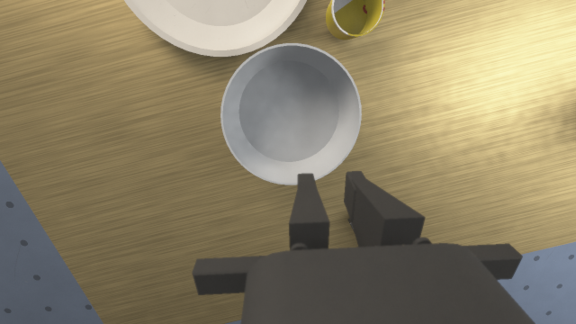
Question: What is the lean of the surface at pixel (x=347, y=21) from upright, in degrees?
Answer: approx. 90 deg

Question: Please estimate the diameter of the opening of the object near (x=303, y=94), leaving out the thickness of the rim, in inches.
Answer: approx. 4 inches

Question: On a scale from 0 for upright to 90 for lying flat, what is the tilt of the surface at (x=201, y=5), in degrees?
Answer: approx. 90 deg

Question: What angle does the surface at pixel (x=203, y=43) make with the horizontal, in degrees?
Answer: approx. 33 deg

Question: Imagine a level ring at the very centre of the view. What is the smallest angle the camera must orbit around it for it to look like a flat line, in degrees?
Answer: approx. 72 deg

